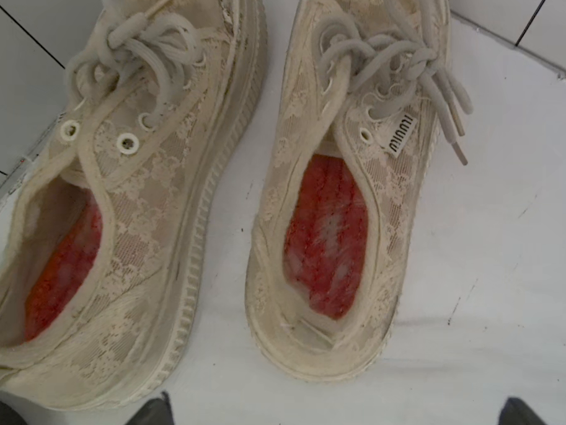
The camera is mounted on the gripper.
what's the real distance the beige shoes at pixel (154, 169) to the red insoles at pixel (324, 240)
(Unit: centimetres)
8.3 centimetres.

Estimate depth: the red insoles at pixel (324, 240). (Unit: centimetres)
19.6 centimetres.

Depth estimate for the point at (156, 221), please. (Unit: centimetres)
19.1 centimetres.

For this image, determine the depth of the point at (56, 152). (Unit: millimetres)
187 millimetres.

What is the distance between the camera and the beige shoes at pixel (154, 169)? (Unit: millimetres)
190 millimetres.

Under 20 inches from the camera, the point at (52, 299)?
Yes.

